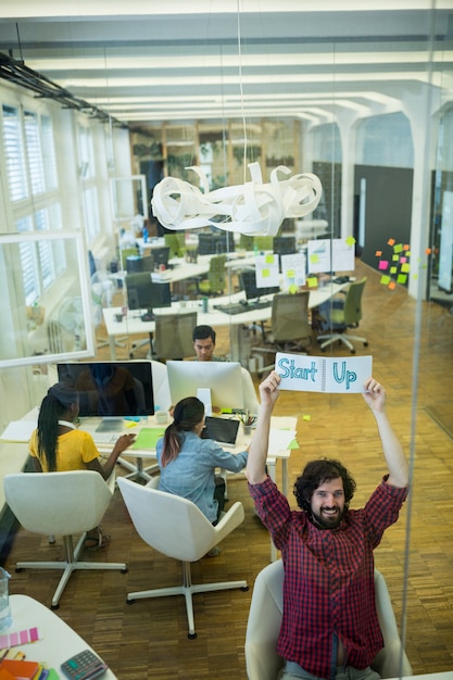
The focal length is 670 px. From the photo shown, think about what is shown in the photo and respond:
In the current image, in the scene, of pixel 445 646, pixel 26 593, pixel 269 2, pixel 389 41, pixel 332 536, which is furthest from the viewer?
pixel 389 41

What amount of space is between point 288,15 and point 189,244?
2249 millimetres

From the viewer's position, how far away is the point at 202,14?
4.89m

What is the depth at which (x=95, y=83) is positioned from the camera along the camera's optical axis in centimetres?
584

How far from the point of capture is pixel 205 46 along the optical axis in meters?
5.65

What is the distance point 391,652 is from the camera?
2.43 m

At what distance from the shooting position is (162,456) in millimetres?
3570

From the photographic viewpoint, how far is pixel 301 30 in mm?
5531

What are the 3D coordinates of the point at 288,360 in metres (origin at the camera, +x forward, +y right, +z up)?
(2.54, 0.23, -0.08)

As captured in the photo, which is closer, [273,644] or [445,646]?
[273,644]

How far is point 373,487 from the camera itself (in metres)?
4.83

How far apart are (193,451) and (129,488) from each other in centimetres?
40

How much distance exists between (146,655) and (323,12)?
4344 millimetres

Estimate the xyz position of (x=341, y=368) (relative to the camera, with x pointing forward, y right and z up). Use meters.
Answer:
(2.46, 0.42, -0.11)

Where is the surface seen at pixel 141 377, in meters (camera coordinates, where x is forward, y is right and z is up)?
(4.14, -0.52, -0.23)

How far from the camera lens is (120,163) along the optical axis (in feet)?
20.3

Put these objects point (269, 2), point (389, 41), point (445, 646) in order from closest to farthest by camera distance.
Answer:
point (445, 646), point (269, 2), point (389, 41)

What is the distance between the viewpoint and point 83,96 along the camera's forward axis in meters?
5.88

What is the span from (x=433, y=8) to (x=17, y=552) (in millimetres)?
3764

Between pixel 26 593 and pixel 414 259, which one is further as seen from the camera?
pixel 414 259

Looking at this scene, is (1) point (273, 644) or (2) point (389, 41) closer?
(1) point (273, 644)

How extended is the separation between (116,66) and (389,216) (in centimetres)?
278

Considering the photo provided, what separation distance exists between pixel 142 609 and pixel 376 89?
4699mm
